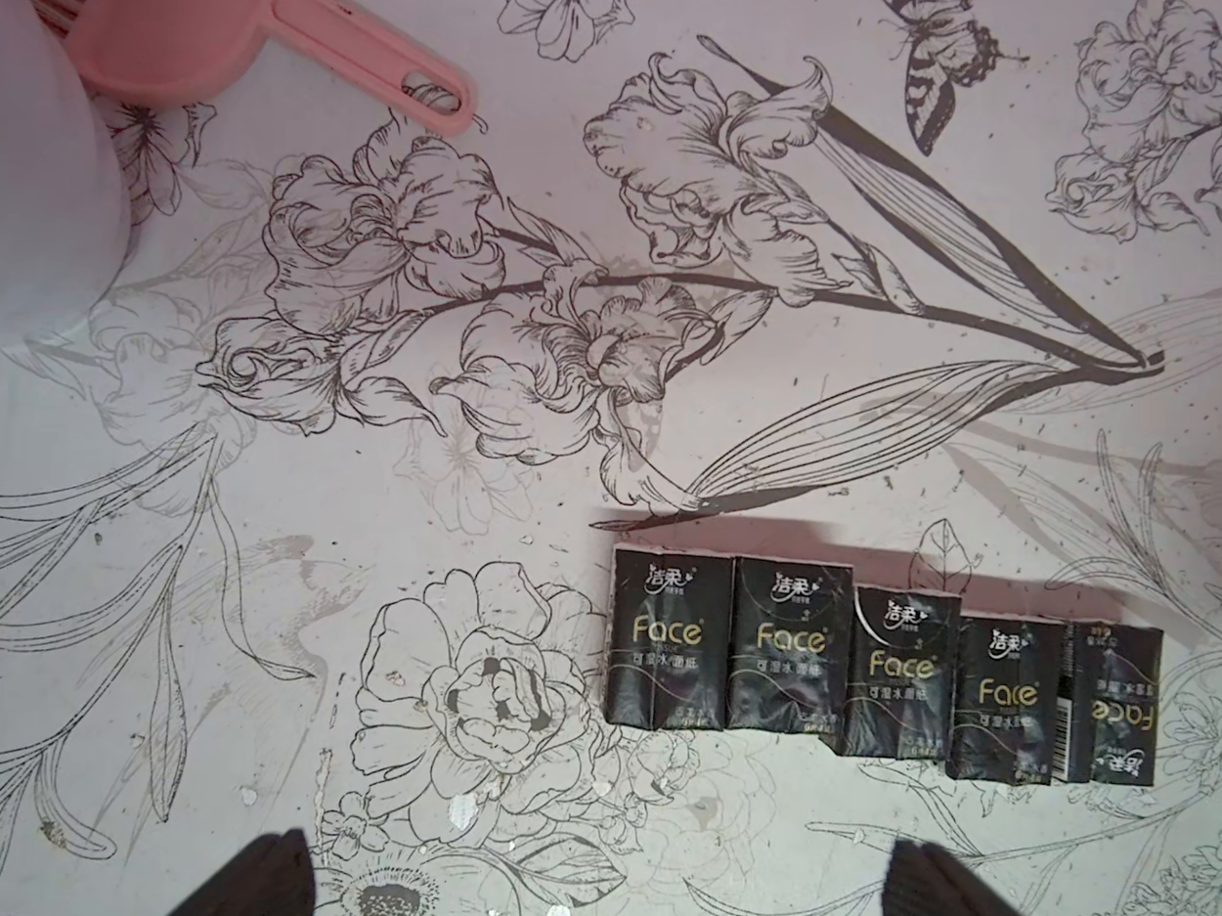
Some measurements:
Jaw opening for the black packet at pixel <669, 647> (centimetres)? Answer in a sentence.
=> The black packet at pixel <669, 647> measures 4.4 cm across.
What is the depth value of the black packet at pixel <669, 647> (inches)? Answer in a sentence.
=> The black packet at pixel <669, 647> has a depth from the camera of 9.6 in.
